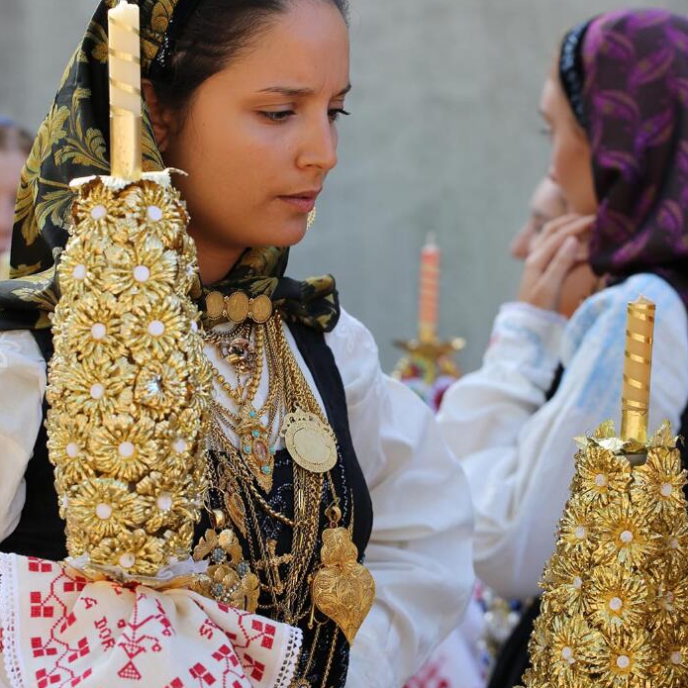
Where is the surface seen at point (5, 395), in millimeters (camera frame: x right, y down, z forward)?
(-329, 50, 2238)

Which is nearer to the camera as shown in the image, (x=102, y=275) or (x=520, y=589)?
(x=102, y=275)

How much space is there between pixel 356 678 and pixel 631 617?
69 cm

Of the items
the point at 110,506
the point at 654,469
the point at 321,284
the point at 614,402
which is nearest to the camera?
the point at 110,506

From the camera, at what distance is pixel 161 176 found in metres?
1.93

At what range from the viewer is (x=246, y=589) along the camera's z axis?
2406 mm

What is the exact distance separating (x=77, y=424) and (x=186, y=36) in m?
0.76

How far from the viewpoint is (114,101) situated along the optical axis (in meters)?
1.87

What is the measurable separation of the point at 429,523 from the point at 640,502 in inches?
34.9

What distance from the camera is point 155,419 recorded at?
1.85 m

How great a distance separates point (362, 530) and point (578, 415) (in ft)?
3.68

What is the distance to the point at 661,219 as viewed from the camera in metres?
3.93

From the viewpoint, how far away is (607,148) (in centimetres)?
410

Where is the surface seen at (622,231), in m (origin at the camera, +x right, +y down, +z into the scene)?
(0.50, -0.20, 4.11)

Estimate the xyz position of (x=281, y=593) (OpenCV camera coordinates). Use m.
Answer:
(-0.07, 0.27, 2.50)

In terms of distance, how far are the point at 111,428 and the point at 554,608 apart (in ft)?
1.89

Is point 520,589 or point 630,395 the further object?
point 520,589

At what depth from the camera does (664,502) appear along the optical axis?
219cm

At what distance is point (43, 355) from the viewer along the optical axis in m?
2.30

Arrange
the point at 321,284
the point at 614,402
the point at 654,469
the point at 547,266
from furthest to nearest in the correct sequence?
the point at 547,266, the point at 614,402, the point at 321,284, the point at 654,469

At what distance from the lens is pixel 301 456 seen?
256 centimetres

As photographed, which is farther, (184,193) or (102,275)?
(184,193)

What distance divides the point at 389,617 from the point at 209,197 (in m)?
0.68
